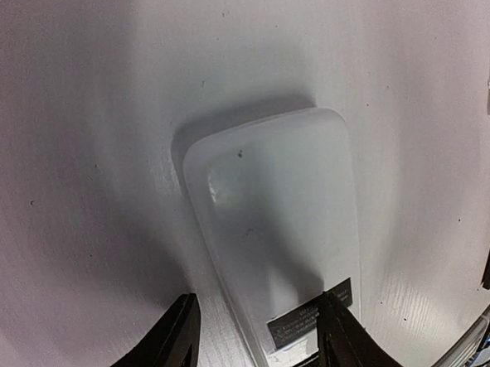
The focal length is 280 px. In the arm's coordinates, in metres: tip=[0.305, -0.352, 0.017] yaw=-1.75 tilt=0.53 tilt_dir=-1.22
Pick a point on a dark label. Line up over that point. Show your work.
Dark label: pixel (290, 325)
Going straight down, the gripper lands at: (256, 309)
Offset right in the picture ≈ 0.010 m
Offset up in the picture ≈ -0.007 m
Picture right, in the arm's axes = (cos(yaw), sin(yaw)) = (cos(-1.75), sin(-1.75)) = (-0.178, -0.984)
Picture up, in the arm's axes = (-sin(yaw), cos(yaw)) = (0.984, -0.178)
Move = offset right * picture right + offset up * picture up = 0.010 * (-0.178, -0.984) + (-0.007) * (0.984, -0.178) = (-0.009, -0.009) m
Target = tip + move = (0.305, -0.352) + (-0.009, -0.009) = (0.296, -0.361) m
Length of the move = sqrt((-0.009)^2 + (-0.009)^2) = 0.013 m
Already lined up (within 0.02 m)? 0.013 < 0.02, so yes
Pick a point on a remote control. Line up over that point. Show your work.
Remote control: pixel (274, 218)
Going straight down, the gripper lands at: (256, 309)
Offset right in the picture ≈ 0.002 m
Offset up in the picture ≈ 0.038 m
Picture right, in the arm's axes = (cos(yaw), sin(yaw)) = (cos(-1.75), sin(-1.75)) = (-0.178, -0.984)
Picture up, in the arm's axes = (-sin(yaw), cos(yaw)) = (0.984, -0.178)
Move = offset right * picture right + offset up * picture up = 0.002 * (-0.178, -0.984) + 0.038 * (0.984, -0.178) = (0.037, -0.009) m
Target = tip + move = (0.305, -0.352) + (0.037, -0.009) = (0.342, -0.361) m
Length of the move = sqrt(0.037^2 + (-0.009)^2) = 0.038 m
Already lined up (within 0.02 m)? 0.038 >= 0.02, so no
